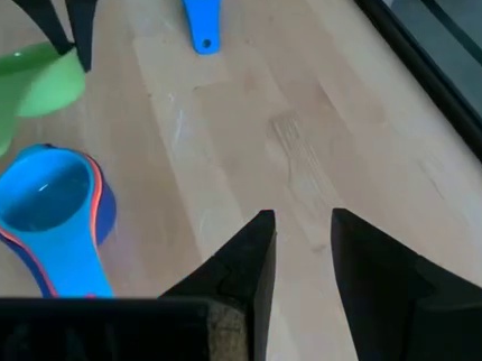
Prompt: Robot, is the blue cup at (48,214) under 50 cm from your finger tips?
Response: yes

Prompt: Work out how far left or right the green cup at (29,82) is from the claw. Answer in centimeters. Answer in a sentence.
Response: I need to move sideways to line up with the green cup at (29,82), and the move is 15.0 cm left.

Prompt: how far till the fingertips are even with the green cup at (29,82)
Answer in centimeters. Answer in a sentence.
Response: Along where the gripper points, the separation between its tips and the green cup at (29,82) is 12.0 cm.

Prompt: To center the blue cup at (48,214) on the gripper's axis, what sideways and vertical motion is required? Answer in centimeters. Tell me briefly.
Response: Shift 18.9 cm left and 8.9 cm down.

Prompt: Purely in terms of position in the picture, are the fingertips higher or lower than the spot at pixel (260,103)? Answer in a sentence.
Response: In the picture, the fingertips appear lower than the spot at pixel (260,103).

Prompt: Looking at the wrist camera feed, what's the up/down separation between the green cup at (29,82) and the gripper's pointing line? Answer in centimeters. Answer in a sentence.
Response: Relative to where the jaws point in the wrist view, the green cup at (29,82) is 2.5 cm up.

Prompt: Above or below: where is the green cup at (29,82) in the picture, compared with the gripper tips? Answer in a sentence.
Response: In the picture, the green cup at (29,82) is above the gripper tips.

